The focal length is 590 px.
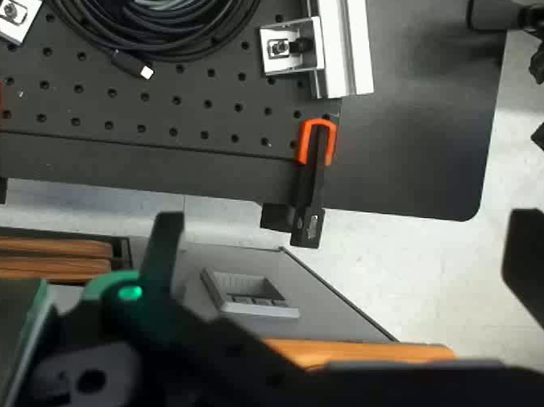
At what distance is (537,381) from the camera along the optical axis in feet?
0.311

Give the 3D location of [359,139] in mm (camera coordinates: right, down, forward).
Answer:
(77, -57, 525)

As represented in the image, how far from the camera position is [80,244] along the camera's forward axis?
3.621ft

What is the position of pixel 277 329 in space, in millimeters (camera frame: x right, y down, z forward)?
(6, 155, 741)

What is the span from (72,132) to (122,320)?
0.384 metres

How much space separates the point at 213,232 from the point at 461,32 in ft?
2.672

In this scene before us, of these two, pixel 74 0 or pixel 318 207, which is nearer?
pixel 74 0

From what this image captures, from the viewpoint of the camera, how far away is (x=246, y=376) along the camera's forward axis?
8.5 cm

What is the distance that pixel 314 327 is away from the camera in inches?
30.31

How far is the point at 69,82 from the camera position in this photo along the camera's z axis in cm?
45.0

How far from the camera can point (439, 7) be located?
0.521 meters

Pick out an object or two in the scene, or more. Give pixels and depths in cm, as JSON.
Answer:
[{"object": "black table", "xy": [414, 146], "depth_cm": 53.9}]

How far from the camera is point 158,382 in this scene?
10.0cm

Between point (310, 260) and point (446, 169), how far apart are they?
80.5cm

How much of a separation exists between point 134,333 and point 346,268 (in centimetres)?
128.1

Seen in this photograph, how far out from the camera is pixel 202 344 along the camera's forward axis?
0.299 feet

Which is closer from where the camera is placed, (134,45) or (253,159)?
(134,45)

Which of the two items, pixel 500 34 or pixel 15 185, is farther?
pixel 15 185
